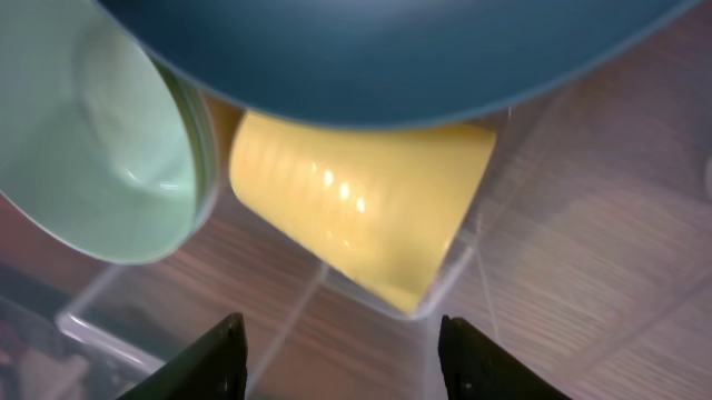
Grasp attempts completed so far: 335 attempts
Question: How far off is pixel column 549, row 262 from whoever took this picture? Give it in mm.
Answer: 190 millimetres

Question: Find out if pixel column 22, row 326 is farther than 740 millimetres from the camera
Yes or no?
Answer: no

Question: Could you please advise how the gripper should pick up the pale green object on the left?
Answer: Gently, by its rim

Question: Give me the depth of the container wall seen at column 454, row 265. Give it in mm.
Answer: 206 millimetres

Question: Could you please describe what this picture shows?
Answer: A close-up view shows two black gripper fingertips below a yellow object, with a pale green bowl-like item to the left, a dark blue rounded item above, and clear plastic edges over a brownish surface.

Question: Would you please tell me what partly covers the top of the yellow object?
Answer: A dark blue rounded object

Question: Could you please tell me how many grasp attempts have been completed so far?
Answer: So far, 335 grasp attempts have been completed.

